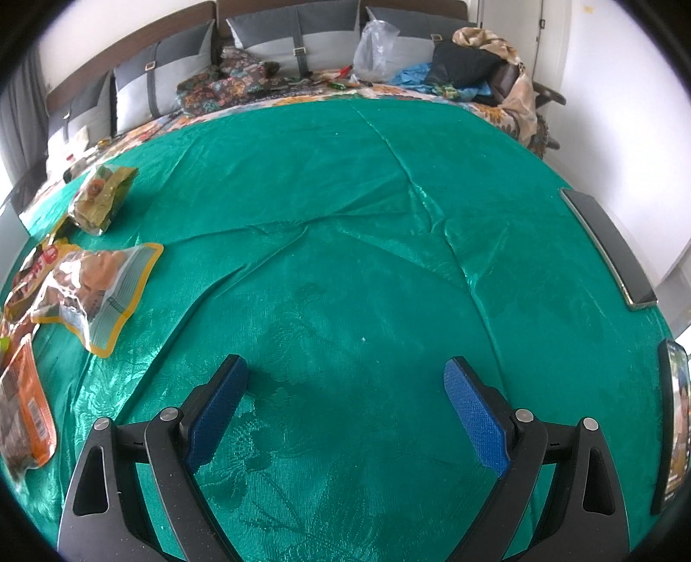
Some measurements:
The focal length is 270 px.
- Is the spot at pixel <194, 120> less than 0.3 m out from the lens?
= No
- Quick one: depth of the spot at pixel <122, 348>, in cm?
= 11.9
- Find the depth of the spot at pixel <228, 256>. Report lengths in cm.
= 16.1
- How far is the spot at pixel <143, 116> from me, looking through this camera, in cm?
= 77.4
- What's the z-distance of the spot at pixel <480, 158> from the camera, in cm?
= 24.9
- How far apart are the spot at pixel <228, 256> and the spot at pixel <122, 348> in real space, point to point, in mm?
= 94
